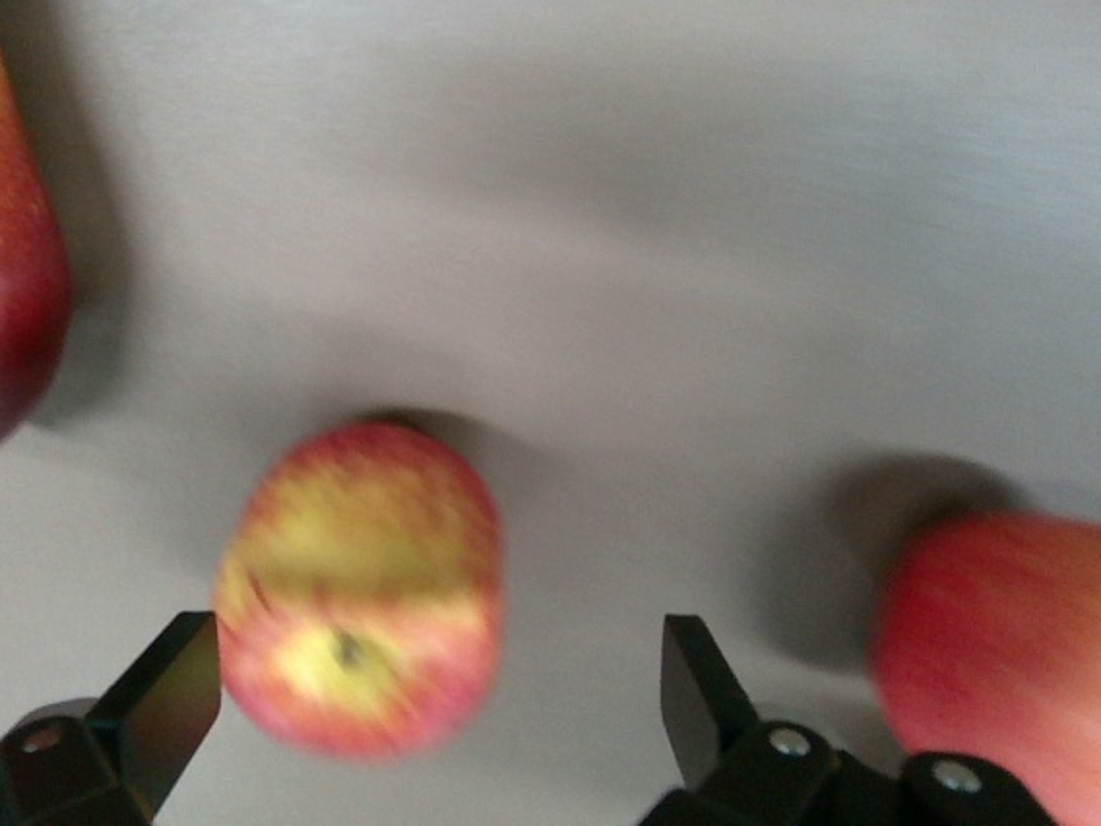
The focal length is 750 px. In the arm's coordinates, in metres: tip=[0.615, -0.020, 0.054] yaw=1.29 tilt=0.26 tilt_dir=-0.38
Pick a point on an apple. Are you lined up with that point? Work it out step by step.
Apple: pixel (361, 617)
Going straight down, the gripper lands at: (439, 655)
Error right in the picture ≈ -0.015 m
Error up in the picture ≈ 0.013 m
Picture right, in the arm's axes = (cos(yaw), sin(yaw)) = (cos(1.29), sin(1.29)) = (0.277, 0.961)
Picture up, in the arm's axes = (-sin(yaw), cos(yaw)) = (-0.961, 0.277)
Move = error right × picture right + error up × picture up = -0.015 × (0.277, 0.961) + 0.013 × (-0.961, 0.277) = (-0.017, -0.011) m
New position = tip + move = (0.615, -0.020) + (-0.017, -0.011) = (0.598, -0.031) m
Distance to move = √((-0.017)² + (-0.011)²) = 0.02025 m
Lined up (within 0.02 m)? 0.02025 ≥ 0.02, so no
